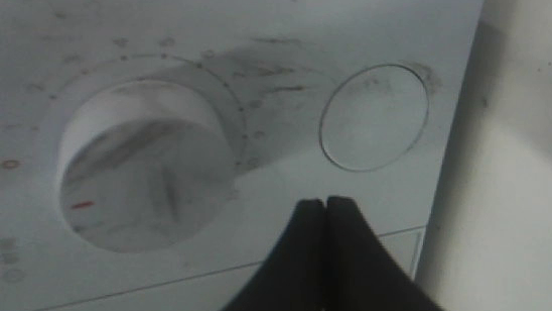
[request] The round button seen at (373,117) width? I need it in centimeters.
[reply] About 3.5 centimeters.
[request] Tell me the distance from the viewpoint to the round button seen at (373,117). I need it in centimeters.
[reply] About 14.6 centimeters.
